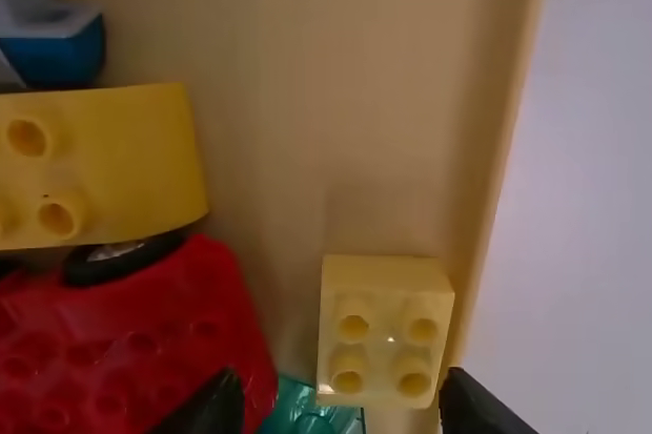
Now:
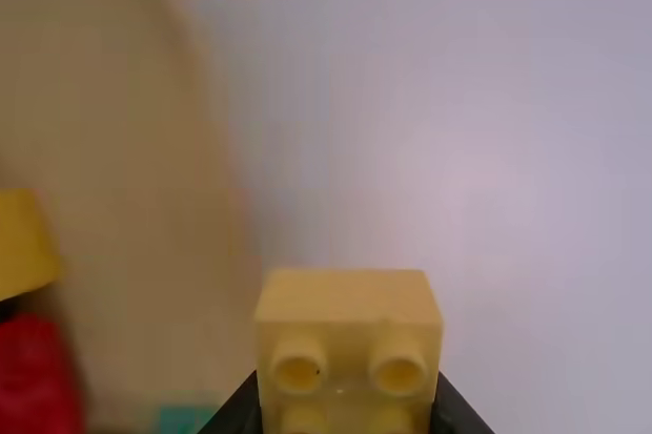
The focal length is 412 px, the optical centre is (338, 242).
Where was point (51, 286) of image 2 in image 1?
[206, 215]
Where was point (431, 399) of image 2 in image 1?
on the gripper
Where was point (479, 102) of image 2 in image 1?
out of view
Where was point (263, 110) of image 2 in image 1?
[575, 49]
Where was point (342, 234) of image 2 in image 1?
[591, 234]
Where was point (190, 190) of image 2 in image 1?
[436, 134]
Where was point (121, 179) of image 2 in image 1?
[351, 95]
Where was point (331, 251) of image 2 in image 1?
[569, 251]
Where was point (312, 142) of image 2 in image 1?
[615, 109]
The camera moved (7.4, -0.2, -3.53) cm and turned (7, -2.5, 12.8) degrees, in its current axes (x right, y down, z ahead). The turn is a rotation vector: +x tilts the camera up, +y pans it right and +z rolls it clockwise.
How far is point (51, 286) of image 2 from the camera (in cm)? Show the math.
Match in image 1: (206, 215)
Lens distortion: small
Corrected for the turn = (206, 215) rotated by (-7, 2.5, -12.8) degrees = (228, 293)
Disparity in x = 228 - 51 = 177 px
Pixels from centre = 228 - 338 = -110 px
Depth = (focal length * move right - pixels from centre * move ahead) / disparity = (412 * 7.4 - (-110) * (-3.53)) / 177 = (3048.8 - 388.3) / 177 = 2660.5 / 177 = 15.0 cm
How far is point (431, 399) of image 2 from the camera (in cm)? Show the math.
Match in image 1: it moves with the camera, so can't triangulate
Estimated depth ≈ 7.5 cm
